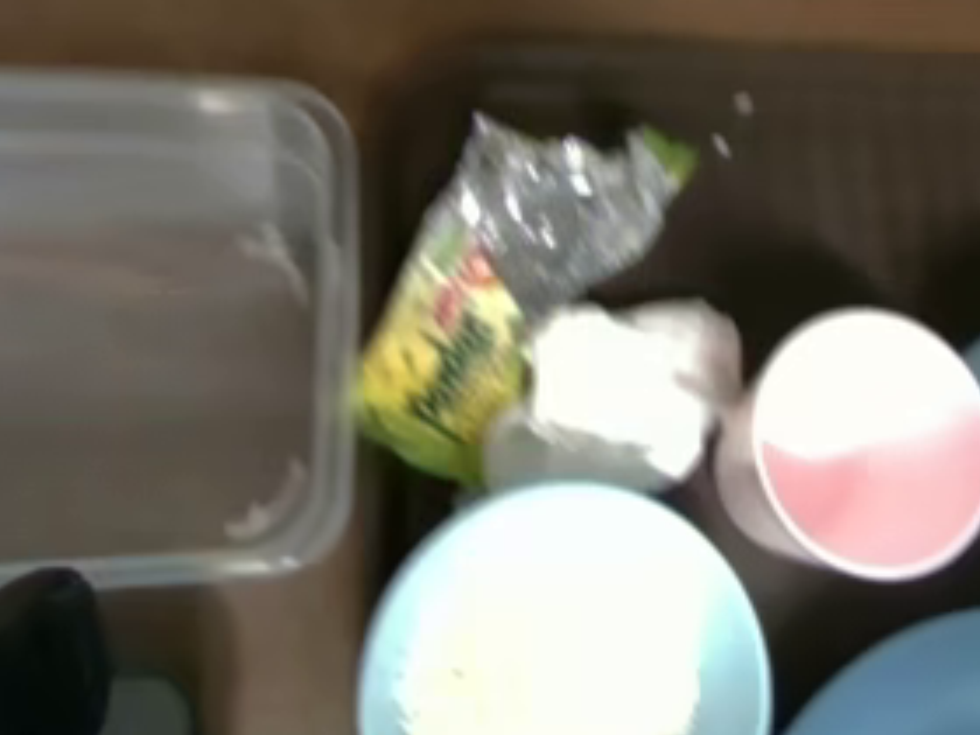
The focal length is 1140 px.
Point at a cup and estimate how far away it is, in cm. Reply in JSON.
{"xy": [859, 456], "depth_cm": 37.4}
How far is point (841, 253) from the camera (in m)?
0.442
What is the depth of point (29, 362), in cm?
37.1
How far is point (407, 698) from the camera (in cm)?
34.1
